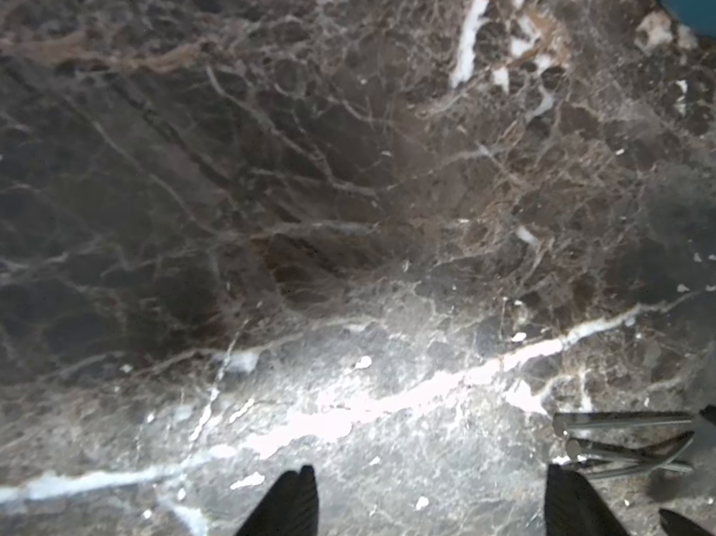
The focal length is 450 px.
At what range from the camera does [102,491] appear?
0.442 ft

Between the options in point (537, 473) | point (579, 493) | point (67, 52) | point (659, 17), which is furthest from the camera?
point (537, 473)

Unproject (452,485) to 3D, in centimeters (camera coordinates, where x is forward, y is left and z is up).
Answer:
(15.8, -3.4, -7.0)

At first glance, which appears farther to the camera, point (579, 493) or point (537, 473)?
point (537, 473)

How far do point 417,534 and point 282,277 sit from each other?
3.79 inches

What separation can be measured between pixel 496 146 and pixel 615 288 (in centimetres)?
7.1

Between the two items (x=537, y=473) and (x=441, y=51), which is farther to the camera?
(x=537, y=473)

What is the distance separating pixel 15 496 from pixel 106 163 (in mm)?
80

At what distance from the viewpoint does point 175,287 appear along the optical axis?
5.01 inches

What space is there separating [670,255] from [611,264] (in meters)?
0.03

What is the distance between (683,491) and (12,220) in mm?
254

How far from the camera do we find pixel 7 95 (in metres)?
0.11

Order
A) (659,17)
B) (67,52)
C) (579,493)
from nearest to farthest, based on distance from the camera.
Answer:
(579,493)
(67,52)
(659,17)

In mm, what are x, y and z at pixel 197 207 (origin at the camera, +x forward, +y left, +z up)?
(124, 39, 15)

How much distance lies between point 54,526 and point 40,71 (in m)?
0.10

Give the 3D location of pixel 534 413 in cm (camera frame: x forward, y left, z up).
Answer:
(16.0, -6.5, -4.9)

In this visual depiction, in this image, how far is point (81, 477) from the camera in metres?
0.13

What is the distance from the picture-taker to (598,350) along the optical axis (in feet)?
0.53

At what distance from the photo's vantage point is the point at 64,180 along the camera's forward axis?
0.12 meters

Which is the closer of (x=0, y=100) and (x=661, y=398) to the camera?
(x=0, y=100)

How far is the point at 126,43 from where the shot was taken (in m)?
0.11

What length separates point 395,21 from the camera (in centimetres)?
12.3

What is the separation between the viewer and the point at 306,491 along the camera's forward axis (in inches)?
3.76
